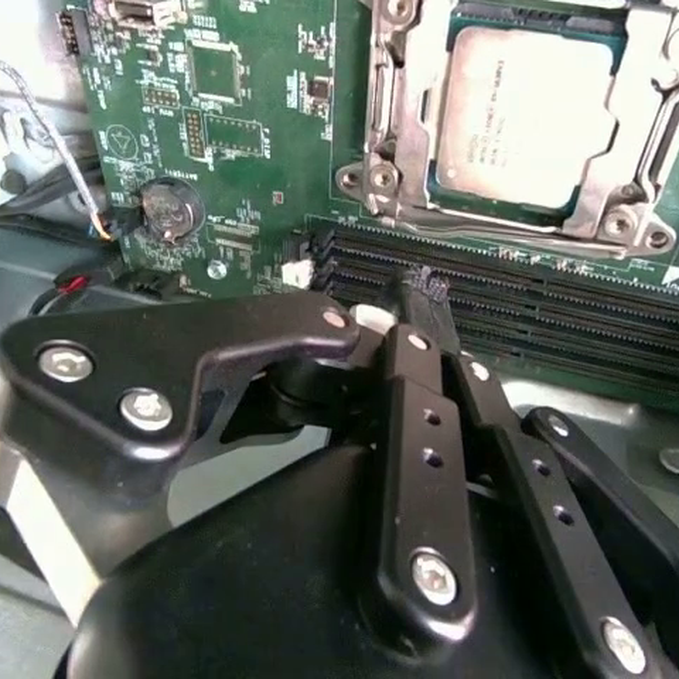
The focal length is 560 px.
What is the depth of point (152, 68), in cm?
17.6
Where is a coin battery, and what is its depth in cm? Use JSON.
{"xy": [170, 211], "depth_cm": 20.0}
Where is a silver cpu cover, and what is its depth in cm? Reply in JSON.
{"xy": [655, 106], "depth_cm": 13.7}
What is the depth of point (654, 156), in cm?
14.5
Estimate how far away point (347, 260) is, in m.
0.193
